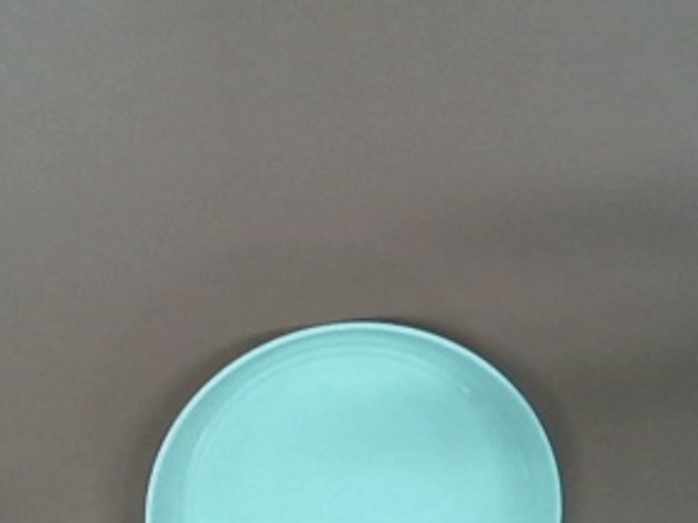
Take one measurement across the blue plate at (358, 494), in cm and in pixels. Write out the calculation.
Physical span ≈ 19.6 cm
Edge pixels: (146, 514), (561, 514)
Span in the image = 561 − 146 = 415 px
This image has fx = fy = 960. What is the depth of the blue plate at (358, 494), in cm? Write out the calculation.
Distance = focal length × physical span ÷ span in the image = 960 × 19.6 ÷ 415 = 45.3 cm
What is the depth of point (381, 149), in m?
0.432
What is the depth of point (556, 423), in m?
0.469
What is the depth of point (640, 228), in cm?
44.5
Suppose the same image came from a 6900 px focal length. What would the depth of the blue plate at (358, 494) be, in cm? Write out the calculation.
Distance = focal length × physical span ÷ span in the image = 6900 × 19.6 ÷ 415 = 325.9 cm
